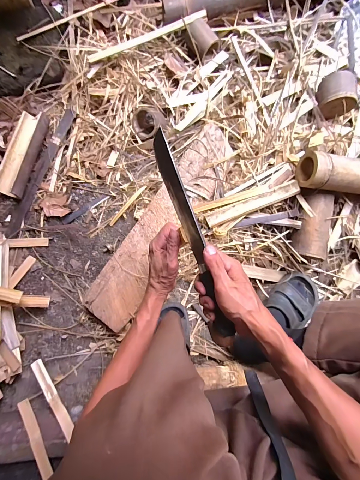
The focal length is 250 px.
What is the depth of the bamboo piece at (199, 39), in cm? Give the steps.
Opposite edges: (187, 25), (208, 52)
Physical size ≈ 9.6 cm
Size in the image = √((208 - 187)² + (52 - 25)²) = 34 px
Depth = focal length × physical size / size in the image = 250 × 9.6 / 34 = 70.6 cm
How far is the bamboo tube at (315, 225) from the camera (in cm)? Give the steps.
Opposite edges: (317, 192), (308, 257)
Physical size ≈ 16.2 cm
Size in the image = √((317 - 308)² + (257 - 192)²) = 66 px
Depth = focal length × physical size / size in the image = 250 × 16.2 / 66 = 61.4 cm
